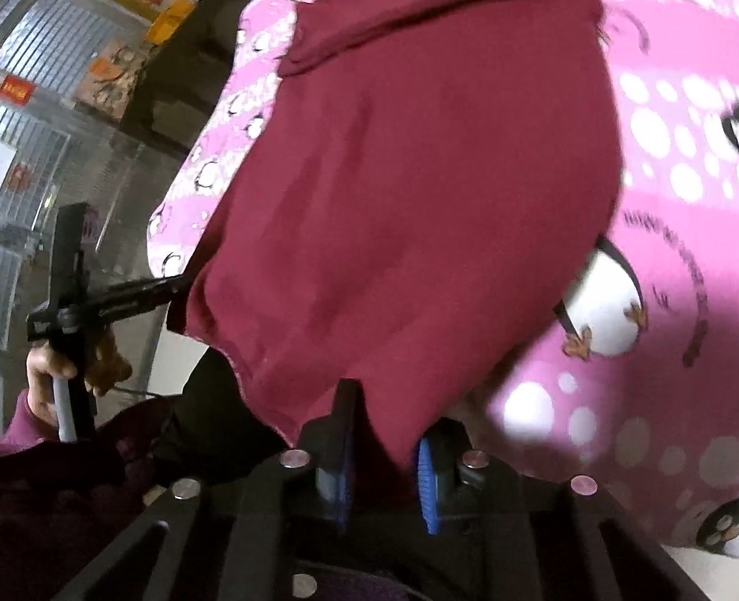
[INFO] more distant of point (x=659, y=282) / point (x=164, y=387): Point (x=164, y=387).
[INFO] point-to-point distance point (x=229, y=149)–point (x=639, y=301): 47.9cm.
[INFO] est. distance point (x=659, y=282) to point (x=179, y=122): 237.8cm.
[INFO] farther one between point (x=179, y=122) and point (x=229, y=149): Point (x=179, y=122).
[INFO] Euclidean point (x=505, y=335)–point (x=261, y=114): 41.9cm.
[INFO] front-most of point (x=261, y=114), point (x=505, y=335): Point (x=505, y=335).
